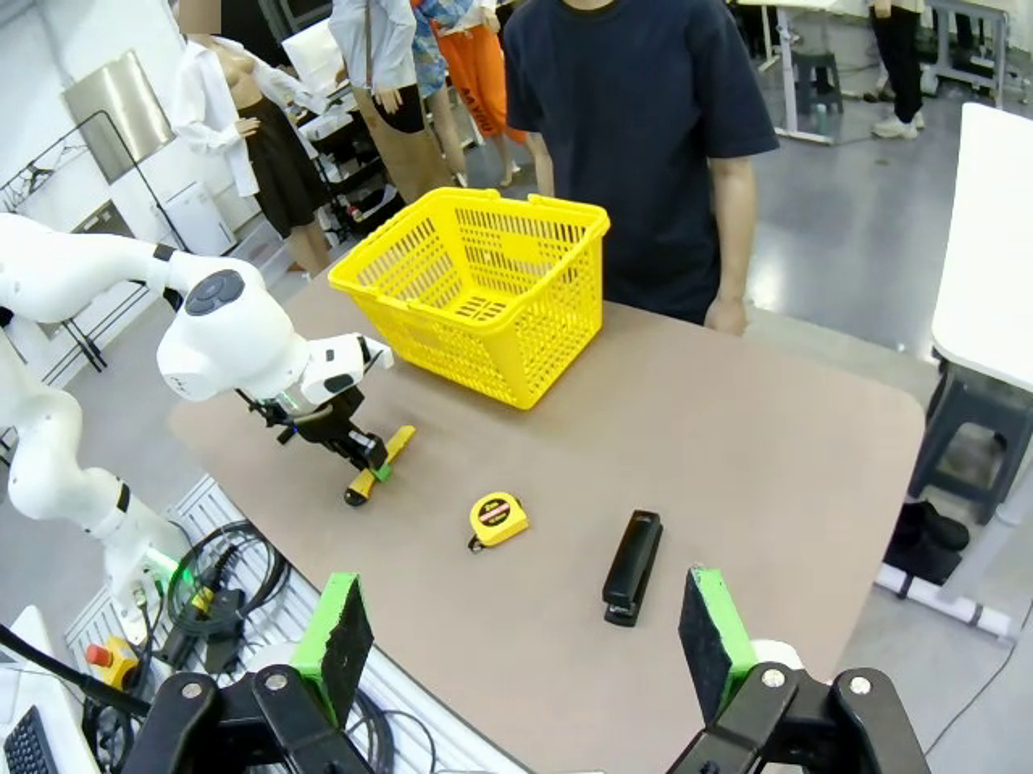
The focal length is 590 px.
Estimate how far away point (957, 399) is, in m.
1.15
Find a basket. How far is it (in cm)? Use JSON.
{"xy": [478, 282], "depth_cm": 99.0}
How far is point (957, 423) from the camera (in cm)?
118.5
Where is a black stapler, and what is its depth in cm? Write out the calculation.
Pixel: (636, 552)
Edge pixels: (614, 624), (647, 512)
Apparent span = √((647 - 614)² + (624 - 512)²) = 117 px
True span ≈ 12.0 cm
Distance from the camera = focal length · true span / apparent span = 590 · 12.0 / 117 = 60.5 cm
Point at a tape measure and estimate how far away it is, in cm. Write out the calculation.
Pixel: (496, 516)
Edge pixels: (473, 528), (520, 505)
Apparent span = √((520 - 473)² + (528 - 505)²) = 52 px
True span ≈ 6.0 cm
Distance from the camera = focal length · true span / apparent span = 590 · 6.0 / 52 = 68.1 cm
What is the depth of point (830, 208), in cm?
242.2
